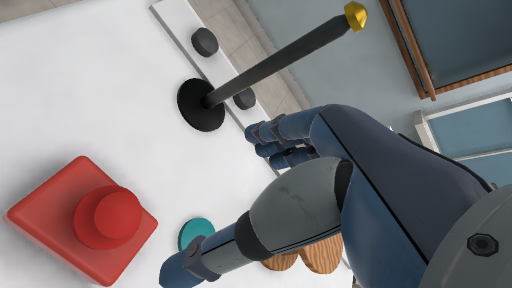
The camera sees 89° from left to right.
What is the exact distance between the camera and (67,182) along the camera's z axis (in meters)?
0.279

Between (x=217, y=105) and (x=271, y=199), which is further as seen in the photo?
(x=217, y=105)

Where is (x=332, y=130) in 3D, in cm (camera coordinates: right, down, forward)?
(2.9, -0.5, 9.8)

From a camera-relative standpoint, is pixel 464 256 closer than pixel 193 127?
Yes

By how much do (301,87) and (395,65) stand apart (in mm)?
811

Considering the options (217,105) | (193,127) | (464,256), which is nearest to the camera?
(464,256)

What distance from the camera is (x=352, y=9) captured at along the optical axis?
302 millimetres

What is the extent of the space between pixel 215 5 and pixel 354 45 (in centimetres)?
115.3

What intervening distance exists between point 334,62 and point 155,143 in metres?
2.130

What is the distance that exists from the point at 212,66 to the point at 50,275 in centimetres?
42.9

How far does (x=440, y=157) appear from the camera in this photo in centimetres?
7.4

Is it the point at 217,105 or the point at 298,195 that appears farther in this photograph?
the point at 217,105

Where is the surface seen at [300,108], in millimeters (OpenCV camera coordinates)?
(452, -360, 2631)

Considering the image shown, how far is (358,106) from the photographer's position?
241.4 centimetres

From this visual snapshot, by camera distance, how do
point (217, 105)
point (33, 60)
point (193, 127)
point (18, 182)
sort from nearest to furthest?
point (18, 182) < point (33, 60) < point (193, 127) < point (217, 105)

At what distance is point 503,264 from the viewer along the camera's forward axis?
0.038 m

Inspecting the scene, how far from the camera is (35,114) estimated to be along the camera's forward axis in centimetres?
31.4

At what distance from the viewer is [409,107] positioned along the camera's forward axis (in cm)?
224.0

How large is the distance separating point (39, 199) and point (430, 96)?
7.451 feet

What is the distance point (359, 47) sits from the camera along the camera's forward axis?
2093mm

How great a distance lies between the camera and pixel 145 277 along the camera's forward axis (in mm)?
358

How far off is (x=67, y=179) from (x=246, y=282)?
35.4 cm

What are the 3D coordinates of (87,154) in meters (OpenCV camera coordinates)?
(-0.224, 0.014, 0.344)
